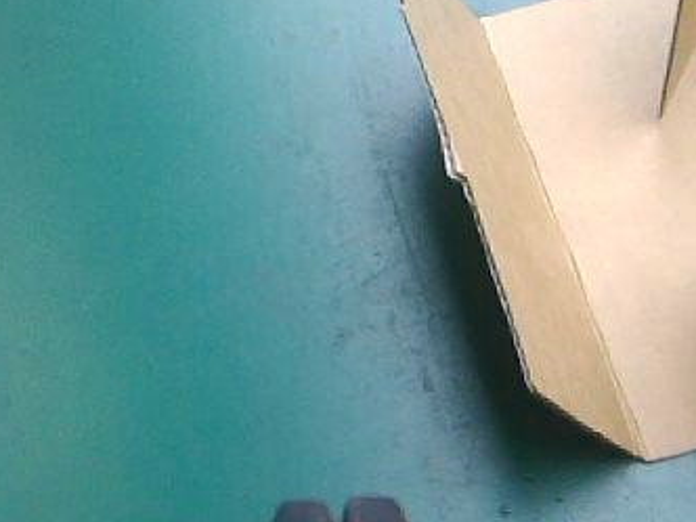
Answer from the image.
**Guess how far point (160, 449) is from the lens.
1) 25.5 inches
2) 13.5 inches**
2) 13.5 inches

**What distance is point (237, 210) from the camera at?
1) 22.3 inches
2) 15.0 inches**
2) 15.0 inches

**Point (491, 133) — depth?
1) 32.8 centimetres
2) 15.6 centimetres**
1) 32.8 centimetres

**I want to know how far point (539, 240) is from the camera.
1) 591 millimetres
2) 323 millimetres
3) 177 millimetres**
2) 323 millimetres

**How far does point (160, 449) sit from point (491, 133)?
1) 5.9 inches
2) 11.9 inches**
1) 5.9 inches

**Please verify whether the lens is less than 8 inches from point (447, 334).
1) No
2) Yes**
1) No

